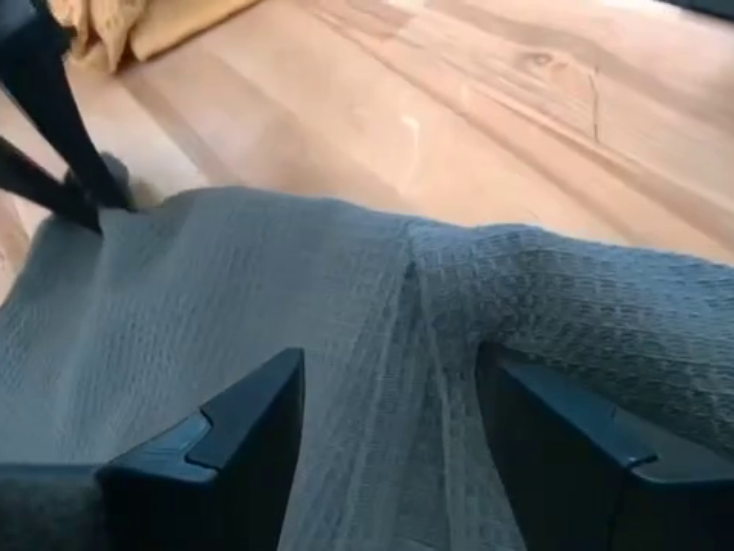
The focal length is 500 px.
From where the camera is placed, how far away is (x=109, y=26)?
0.835 feet

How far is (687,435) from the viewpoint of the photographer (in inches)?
3.78

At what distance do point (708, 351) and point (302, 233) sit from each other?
117mm

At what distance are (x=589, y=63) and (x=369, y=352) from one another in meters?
0.114

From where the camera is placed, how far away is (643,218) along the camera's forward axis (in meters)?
0.133

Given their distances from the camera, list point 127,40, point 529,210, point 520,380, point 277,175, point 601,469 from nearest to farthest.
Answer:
point 601,469 < point 520,380 < point 529,210 < point 277,175 < point 127,40

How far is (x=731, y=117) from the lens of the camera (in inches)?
5.28

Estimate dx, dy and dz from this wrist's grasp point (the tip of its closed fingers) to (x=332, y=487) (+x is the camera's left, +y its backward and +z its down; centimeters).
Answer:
(1.5, -1.6, 3.4)

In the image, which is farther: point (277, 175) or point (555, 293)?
point (277, 175)

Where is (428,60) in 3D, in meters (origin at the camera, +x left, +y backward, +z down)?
(-0.023, -0.186, -0.080)

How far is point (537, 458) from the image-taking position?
0.080m

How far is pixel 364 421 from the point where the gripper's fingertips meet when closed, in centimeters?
2.8

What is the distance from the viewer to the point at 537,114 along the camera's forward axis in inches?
6.23

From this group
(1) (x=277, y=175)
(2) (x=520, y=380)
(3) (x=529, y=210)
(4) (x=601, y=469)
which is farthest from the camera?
(1) (x=277, y=175)

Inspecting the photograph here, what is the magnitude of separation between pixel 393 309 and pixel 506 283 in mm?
37

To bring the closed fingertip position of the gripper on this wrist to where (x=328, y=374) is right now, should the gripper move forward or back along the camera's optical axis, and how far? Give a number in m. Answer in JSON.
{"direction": "forward", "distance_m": 0.029}

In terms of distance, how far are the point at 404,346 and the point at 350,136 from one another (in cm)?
9.1

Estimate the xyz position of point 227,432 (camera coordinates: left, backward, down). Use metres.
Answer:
(0.019, -0.065, 0.021)

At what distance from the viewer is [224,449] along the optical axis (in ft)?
0.197

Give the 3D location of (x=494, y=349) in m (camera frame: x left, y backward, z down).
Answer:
(-0.026, -0.102, 0.015)

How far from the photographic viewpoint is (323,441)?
5.17 inches

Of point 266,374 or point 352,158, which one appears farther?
point 352,158

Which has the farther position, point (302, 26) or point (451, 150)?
point (302, 26)

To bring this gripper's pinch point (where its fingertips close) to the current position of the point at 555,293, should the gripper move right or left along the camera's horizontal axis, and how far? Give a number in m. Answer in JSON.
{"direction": "right", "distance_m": 0.033}

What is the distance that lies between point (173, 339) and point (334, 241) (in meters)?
0.068

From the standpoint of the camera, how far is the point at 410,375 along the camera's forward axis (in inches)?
5.05
